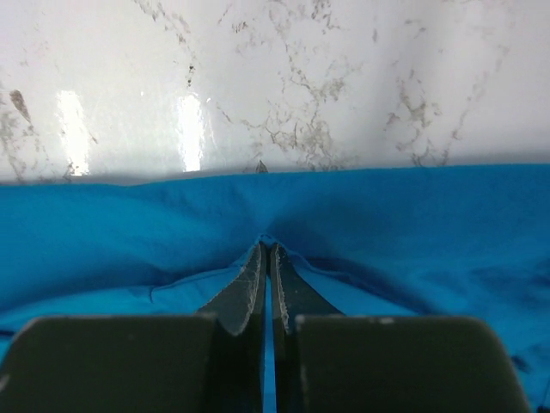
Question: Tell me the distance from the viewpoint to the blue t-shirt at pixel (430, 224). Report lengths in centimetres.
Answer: 14.7

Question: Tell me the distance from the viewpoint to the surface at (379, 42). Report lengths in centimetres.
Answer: 13.3

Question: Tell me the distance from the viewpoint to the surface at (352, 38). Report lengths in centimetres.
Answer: 13.4

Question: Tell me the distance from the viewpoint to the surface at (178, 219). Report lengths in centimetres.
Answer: 16.7

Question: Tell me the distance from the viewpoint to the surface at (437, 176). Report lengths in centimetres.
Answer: 14.0

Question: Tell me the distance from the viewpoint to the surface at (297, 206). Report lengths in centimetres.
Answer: 15.5

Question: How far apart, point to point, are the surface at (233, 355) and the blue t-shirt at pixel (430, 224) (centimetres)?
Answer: 12.5

